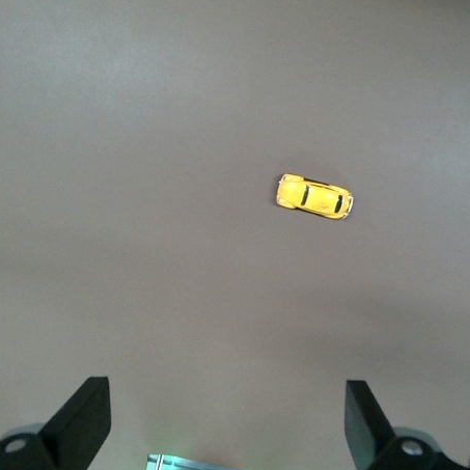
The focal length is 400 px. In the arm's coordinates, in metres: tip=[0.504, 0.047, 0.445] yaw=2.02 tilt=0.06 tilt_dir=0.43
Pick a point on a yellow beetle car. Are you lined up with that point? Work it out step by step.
Yellow beetle car: at (325, 199)
Spot straight below the gripper: (247, 229)
Error right in the image ≈ 0.110 m
Error up in the image ≈ 0.047 m
Image right, in the arm's axes = (cos(yaw), sin(yaw)) = (cos(2.02), sin(2.02)) = (-0.434, 0.901)
Image up, in the arm's axes = (-sin(yaw), cos(yaw)) = (-0.901, -0.434)
Move = error right × image right + error up × image up = 0.110 × (-0.434, 0.901) + 0.047 × (-0.901, -0.434) = (-0.090, 0.079) m
Goal = tip + move = (0.504, 0.047) + (-0.090, 0.079) = (0.414, 0.126) m
Length of the move = √((-0.090)² + 0.079²) = 0.120 m
Lined up (within 0.02 m)? 0.120 ≥ 0.02, so no
